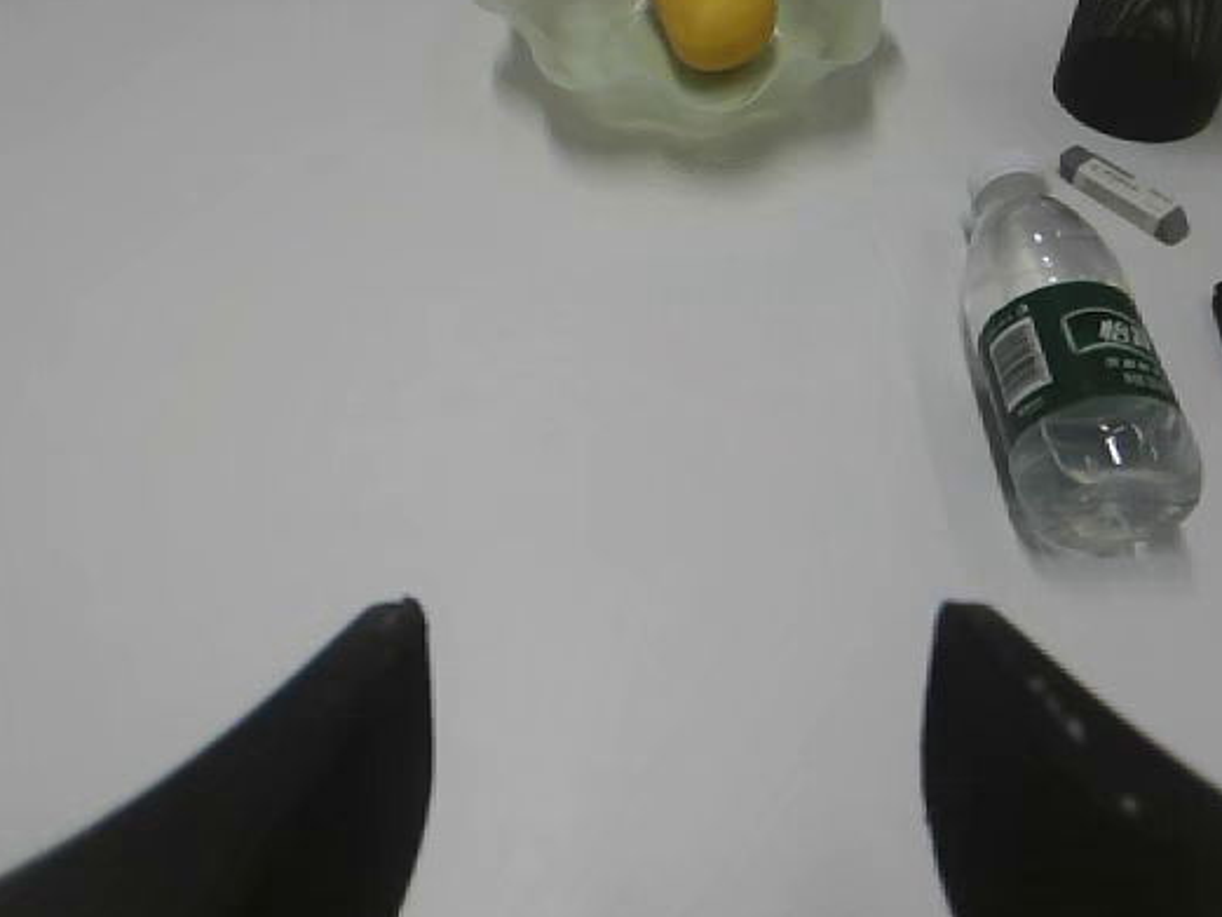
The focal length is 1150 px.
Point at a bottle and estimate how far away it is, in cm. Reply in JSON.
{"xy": [1103, 458], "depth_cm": 37.7}
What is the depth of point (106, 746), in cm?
35.7
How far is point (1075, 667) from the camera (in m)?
0.378
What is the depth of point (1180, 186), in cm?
53.7
